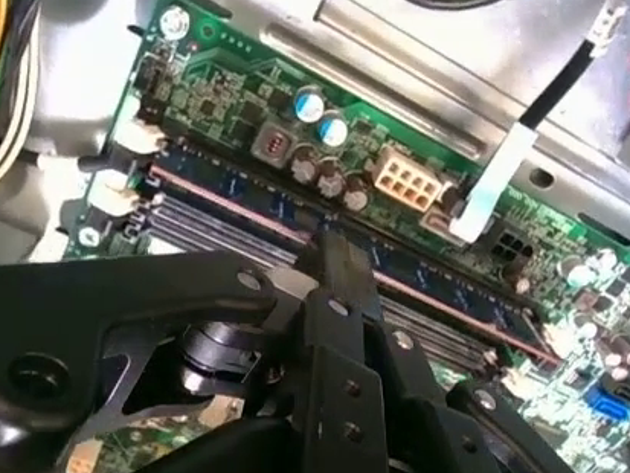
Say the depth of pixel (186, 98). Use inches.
7.1
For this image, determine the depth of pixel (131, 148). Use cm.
16.8
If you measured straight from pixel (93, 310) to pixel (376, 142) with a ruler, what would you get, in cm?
12.2
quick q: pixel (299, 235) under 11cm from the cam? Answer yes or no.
No.
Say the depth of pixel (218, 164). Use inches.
6.9
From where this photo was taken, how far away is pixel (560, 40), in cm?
19.2
